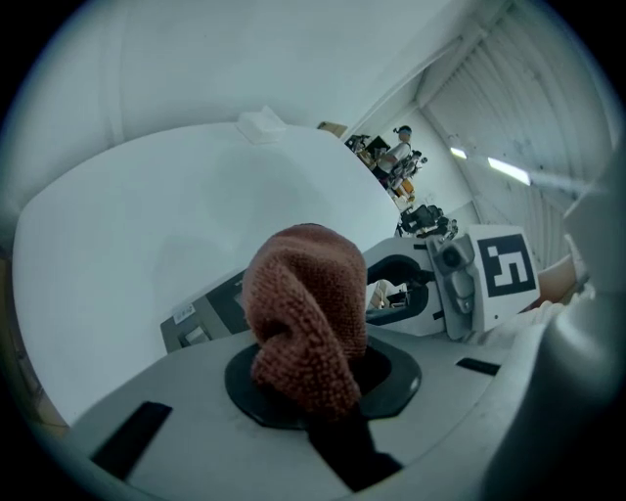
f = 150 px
Prompt: I'm trying to figure out if point x=377, y=214 or point x=279, y=271 is closer to the camera. Which?
Response: Point x=279, y=271 is nearer the lens.

Prompt: point x=190, y=214 vs point x=315, y=295, which is further away
Response: Point x=190, y=214 is deeper.

Prompt: Range to point x=418, y=201 in mm?
Response: 3780 millimetres from the camera.

Prompt: How much distance separates the camera from point x=207, y=175 in mm?
Response: Roughly 218 millimetres.

Prompt: Give me the range from the camera to point x=347, y=327. Use mm.
Response: Point x=347, y=327 sits about 63 millimetres away.

Prompt: What is the true 3D distance from point x=347, y=327 to point x=418, y=201 in mm?
Response: Close to 4988 millimetres.

